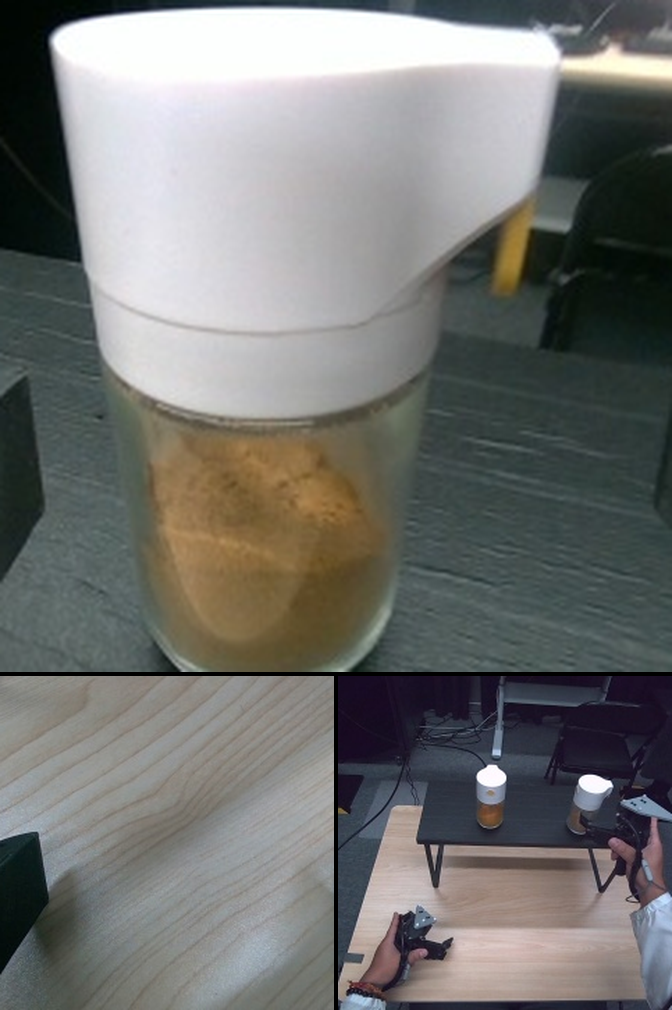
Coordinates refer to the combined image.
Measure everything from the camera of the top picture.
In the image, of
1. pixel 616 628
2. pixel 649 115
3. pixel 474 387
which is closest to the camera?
pixel 616 628

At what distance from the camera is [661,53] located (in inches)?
59.92

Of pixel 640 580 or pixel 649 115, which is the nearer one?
pixel 640 580

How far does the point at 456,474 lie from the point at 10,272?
328mm

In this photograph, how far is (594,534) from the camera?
0.911ft

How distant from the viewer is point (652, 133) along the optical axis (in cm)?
186.6

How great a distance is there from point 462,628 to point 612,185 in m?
0.751

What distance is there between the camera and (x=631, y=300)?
120.2 centimetres

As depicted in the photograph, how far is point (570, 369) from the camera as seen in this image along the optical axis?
382 mm

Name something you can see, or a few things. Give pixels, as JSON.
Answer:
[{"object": "brown-powder shaker", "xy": [282, 353]}]

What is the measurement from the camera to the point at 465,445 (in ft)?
1.045

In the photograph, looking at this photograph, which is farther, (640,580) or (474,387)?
(474,387)

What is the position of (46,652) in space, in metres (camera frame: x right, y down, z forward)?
(-0.100, 0.109, 0.217)

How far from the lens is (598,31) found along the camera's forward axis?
1.592 metres

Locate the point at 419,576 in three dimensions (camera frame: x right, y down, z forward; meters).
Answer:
(0.032, 0.092, 0.252)

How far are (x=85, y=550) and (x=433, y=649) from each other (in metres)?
0.137

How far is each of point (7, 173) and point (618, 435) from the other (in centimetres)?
160.3

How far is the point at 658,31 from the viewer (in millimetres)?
1659
